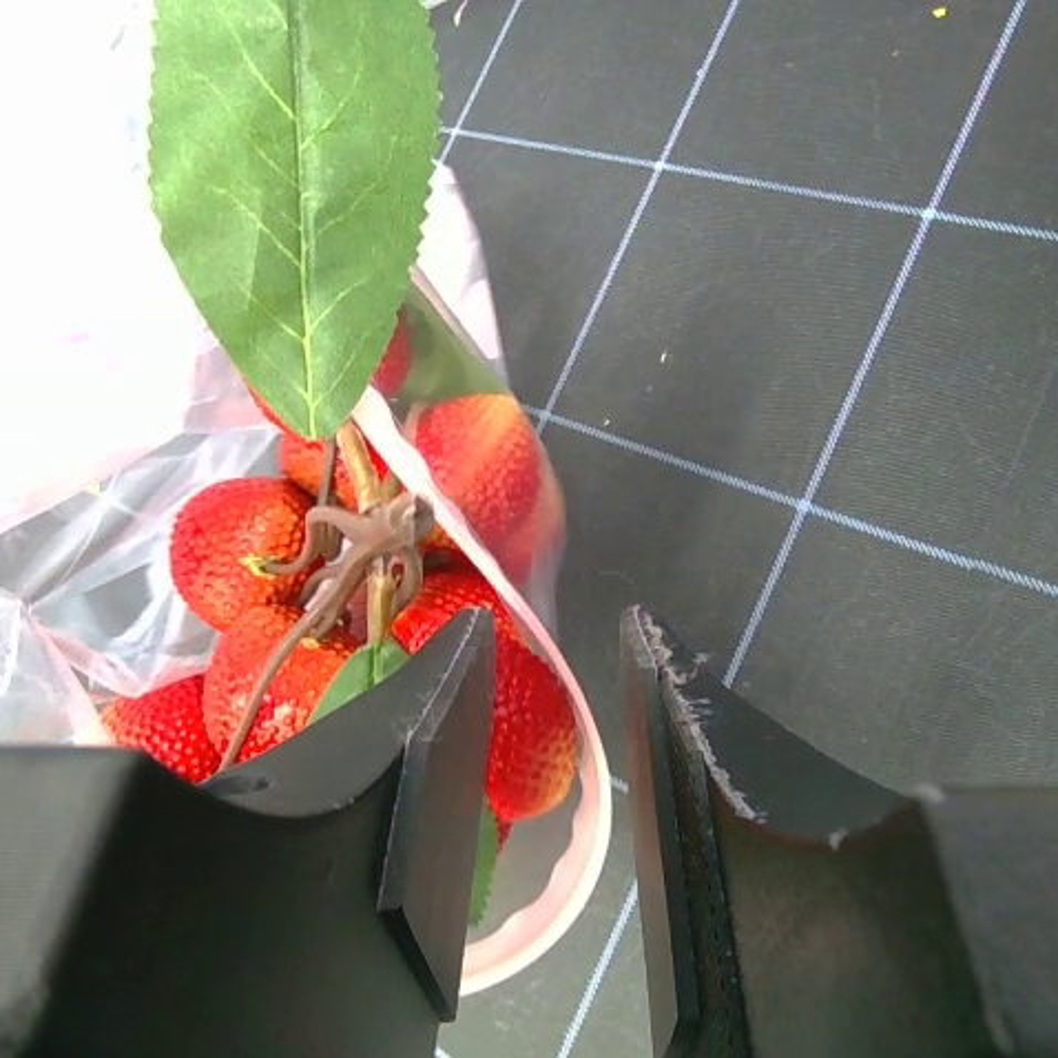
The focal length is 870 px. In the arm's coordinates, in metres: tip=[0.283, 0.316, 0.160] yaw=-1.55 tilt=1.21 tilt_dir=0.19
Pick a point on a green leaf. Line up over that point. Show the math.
Green leaf: at (293, 133)
Going straight down, the gripper lands at: (747, 712)
Offset right in the picture ≈ -0.013 m
Offset up in the picture ≈ 0.062 m
Picture right, in the arm's axes = (cos(yaw), sin(yaw)) = (cos(-1.55), sin(-1.55)) = (0.021, -1.000)
Picture up, in the arm's axes = (-sin(yaw), cos(yaw)) = (1.000, 0.021)
Move = offset right × picture right + offset up × picture up = -0.013 × (0.021, -1.000) + 0.062 × (1.000, 0.021) = (0.062, 0.014) m
Goal = tip + move = (0.283, 0.316) + (0.062, 0.014) = (0.345, 0.330) m
Length of the move = √(0.062² + 0.014²) = 0.064 m
Already lined up (within 0.02 m)? 0.064 ≥ 0.02, so no
